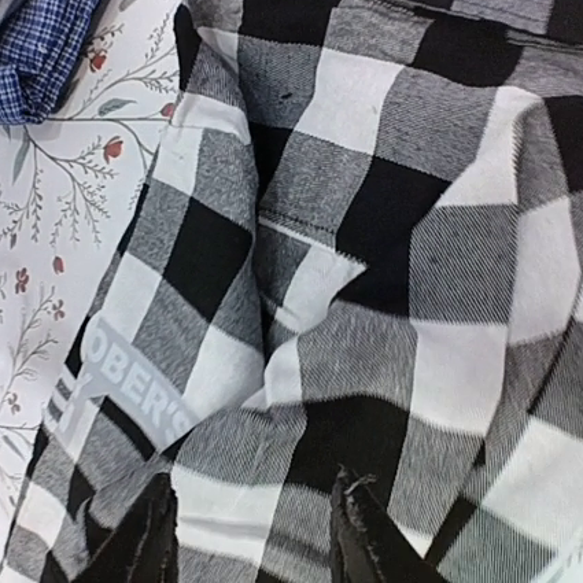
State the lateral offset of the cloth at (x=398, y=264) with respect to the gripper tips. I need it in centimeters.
5.0 cm right.
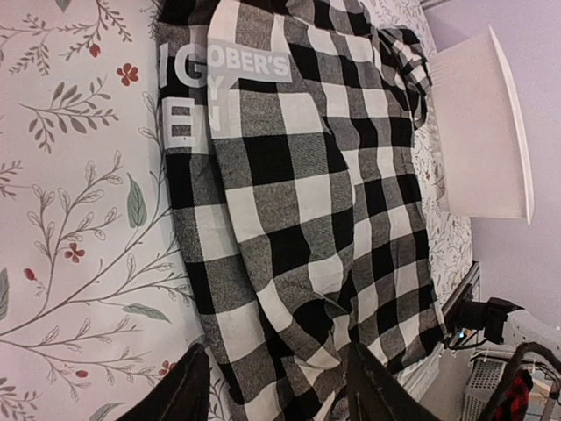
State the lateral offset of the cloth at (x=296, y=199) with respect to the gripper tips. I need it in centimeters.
1.4 cm right.
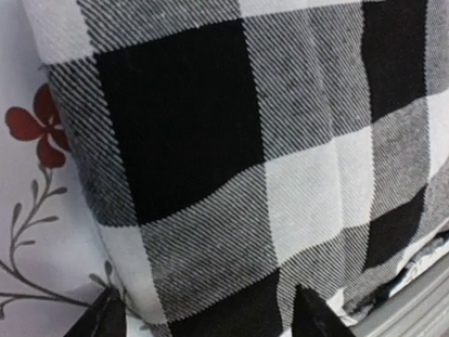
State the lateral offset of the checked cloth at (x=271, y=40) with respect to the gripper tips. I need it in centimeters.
1.6 cm right.
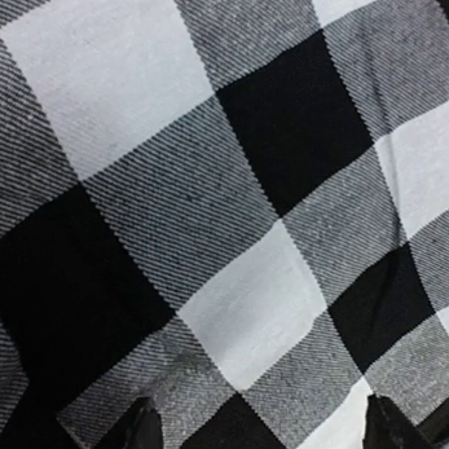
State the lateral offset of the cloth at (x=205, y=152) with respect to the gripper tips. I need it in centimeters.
1.4 cm left.
